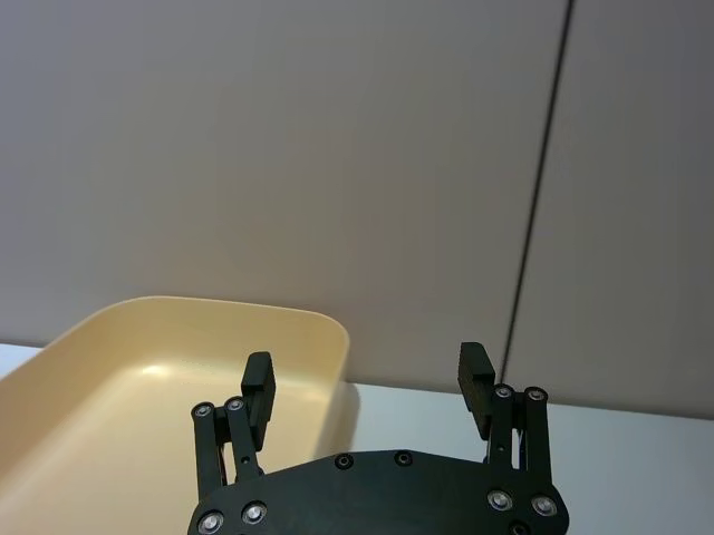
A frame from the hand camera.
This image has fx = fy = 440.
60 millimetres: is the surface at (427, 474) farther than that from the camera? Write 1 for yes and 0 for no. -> 1
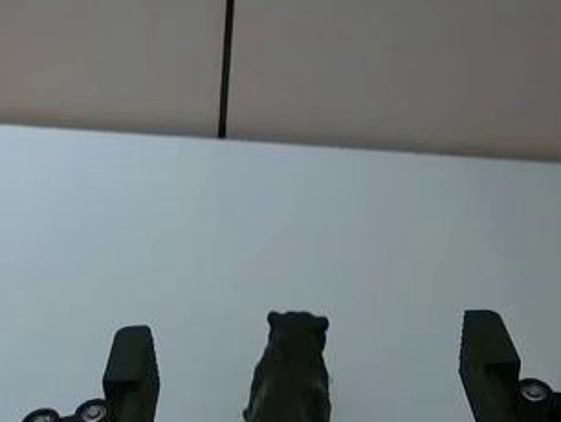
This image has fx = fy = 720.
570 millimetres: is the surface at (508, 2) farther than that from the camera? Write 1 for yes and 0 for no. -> 0
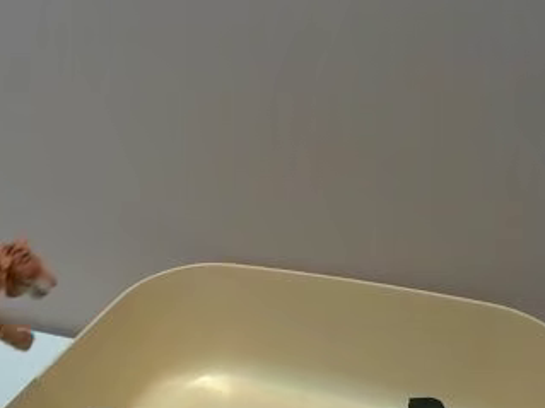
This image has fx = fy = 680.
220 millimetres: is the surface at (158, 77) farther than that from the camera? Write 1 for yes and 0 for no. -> 1
